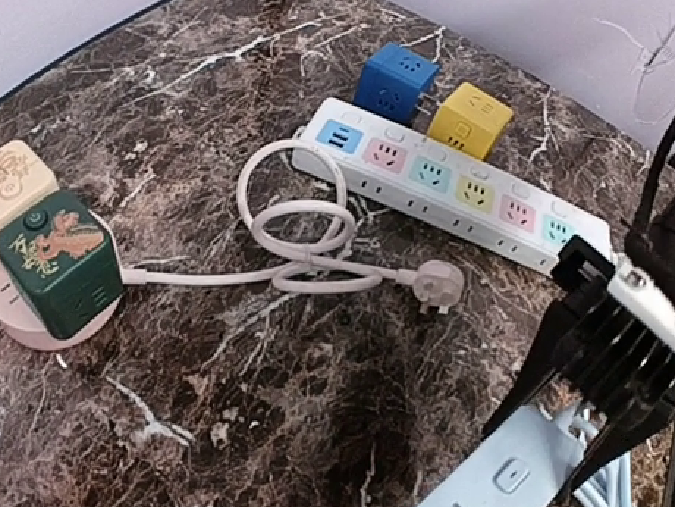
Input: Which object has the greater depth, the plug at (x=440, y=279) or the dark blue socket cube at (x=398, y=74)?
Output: The farther one is the dark blue socket cube.
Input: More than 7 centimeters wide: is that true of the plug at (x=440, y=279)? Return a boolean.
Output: False
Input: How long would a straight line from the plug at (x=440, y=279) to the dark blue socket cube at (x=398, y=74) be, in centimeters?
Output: Just about 21.1 centimeters.
